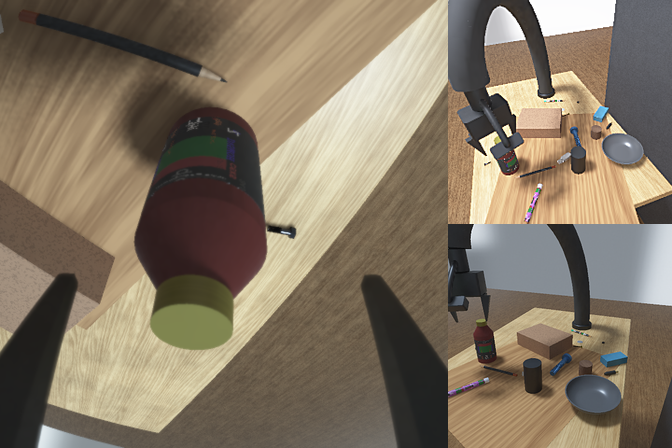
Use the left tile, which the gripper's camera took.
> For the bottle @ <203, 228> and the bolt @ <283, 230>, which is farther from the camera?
The bolt
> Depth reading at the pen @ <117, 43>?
Approximately 178 mm
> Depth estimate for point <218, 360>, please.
Approximately 400 mm
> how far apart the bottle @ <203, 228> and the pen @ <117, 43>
Approximately 120 mm
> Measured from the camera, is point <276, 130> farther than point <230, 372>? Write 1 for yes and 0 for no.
0
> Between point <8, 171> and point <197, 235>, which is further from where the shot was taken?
Point <8, 171>
